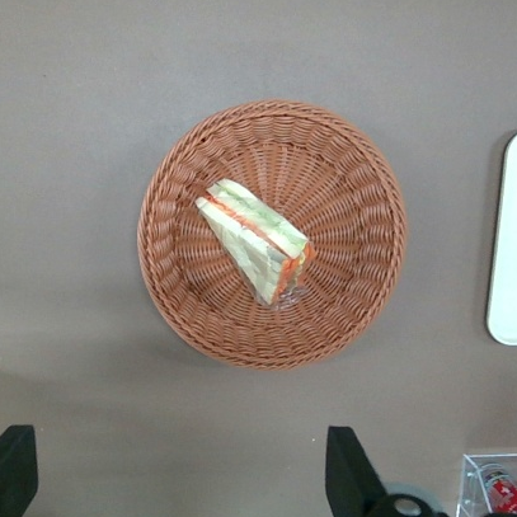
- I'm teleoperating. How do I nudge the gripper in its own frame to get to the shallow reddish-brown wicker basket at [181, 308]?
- Shift 0.032 m left, 0.050 m down and 0.396 m forward.
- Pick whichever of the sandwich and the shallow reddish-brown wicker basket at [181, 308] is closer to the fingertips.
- Should be the sandwich.
